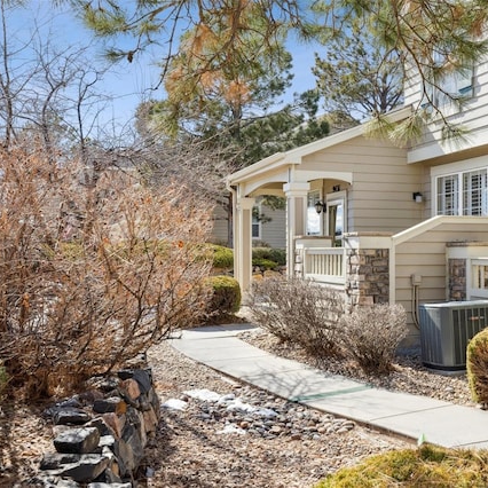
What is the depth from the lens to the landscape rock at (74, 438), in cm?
313.1
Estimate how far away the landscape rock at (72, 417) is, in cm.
354.5
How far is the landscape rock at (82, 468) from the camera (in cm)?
290.6
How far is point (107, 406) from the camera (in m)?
3.830
